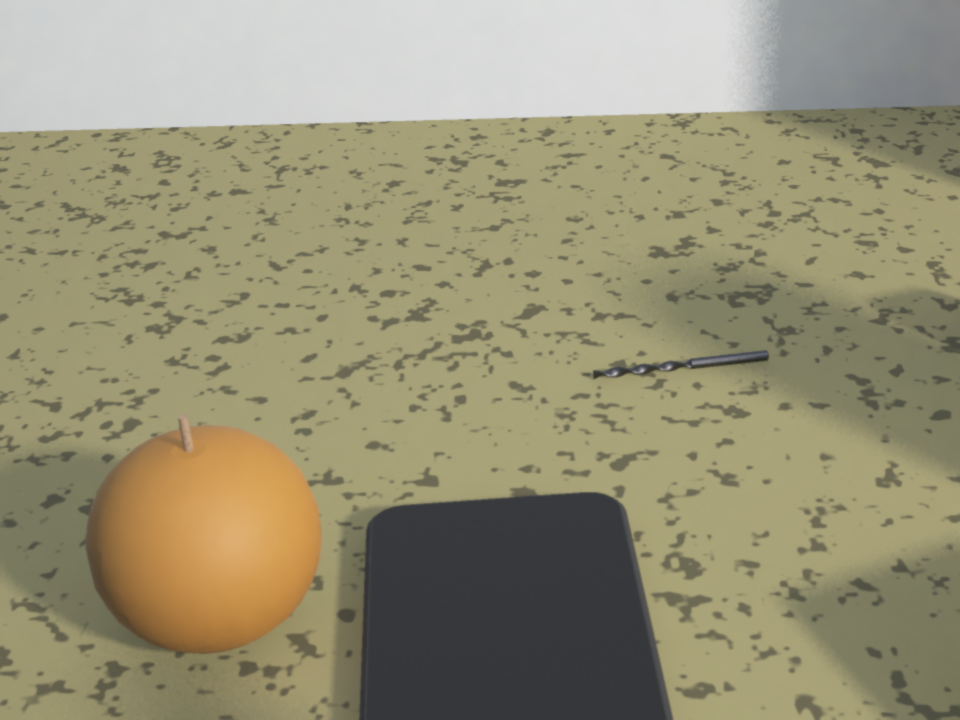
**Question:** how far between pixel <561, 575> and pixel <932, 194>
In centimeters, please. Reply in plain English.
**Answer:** 31.1 centimeters

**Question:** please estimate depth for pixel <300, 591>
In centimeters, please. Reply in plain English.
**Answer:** Its depth is about 38.4 centimeters.

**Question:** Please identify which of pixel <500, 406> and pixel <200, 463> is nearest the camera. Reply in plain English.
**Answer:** Pixel <200, 463> is nearer.

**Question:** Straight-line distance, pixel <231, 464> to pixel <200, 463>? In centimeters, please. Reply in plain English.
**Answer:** The distance is about 0.8 centimeters.

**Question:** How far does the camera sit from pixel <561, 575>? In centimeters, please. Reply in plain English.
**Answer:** Depth: 40.3 centimeters.

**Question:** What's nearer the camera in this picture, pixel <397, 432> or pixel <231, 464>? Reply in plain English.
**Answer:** Pixel <231, 464> is closer to the camera.

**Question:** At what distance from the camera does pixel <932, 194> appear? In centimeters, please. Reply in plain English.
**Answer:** 62.5 centimeters.

